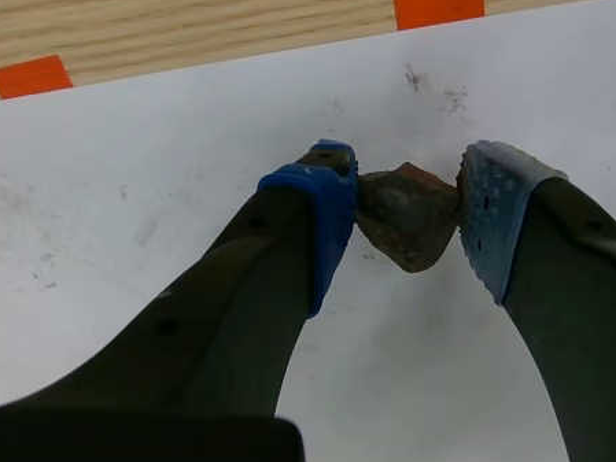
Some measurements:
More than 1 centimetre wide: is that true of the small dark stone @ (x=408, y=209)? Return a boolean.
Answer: True
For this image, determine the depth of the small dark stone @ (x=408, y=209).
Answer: 13.3 centimetres.
